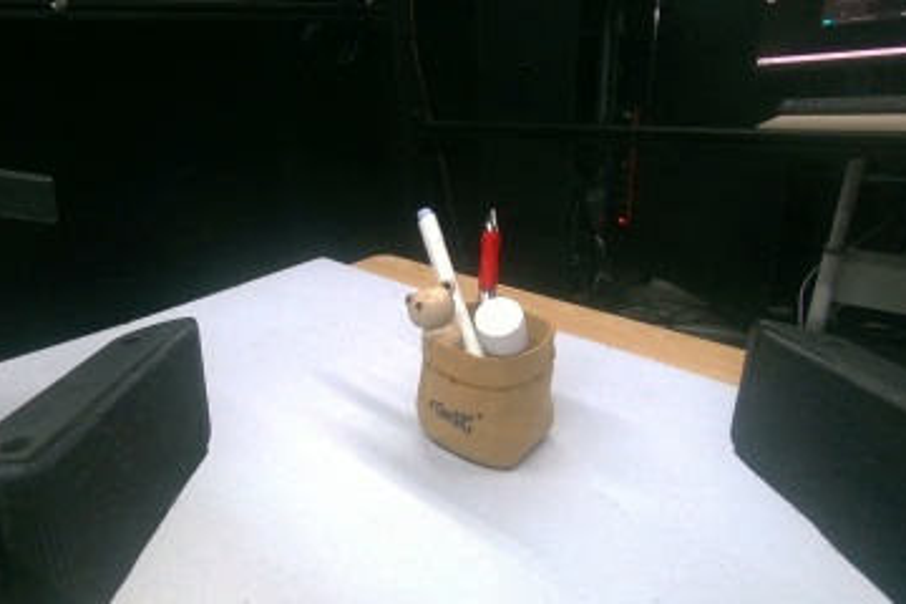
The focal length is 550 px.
Q: How wide is the white cylinder cap seen at (499, 315), for grasping purposes?
A: 24 mm
Q: Tell me the distance from the viewpoint to the red pen seen at (492, 232).
A: 352 mm
Q: Compare the white pen seen at (429, 220) with the tan pen holder seen at (484, 403): which one is closer to the camera?
A: The tan pen holder
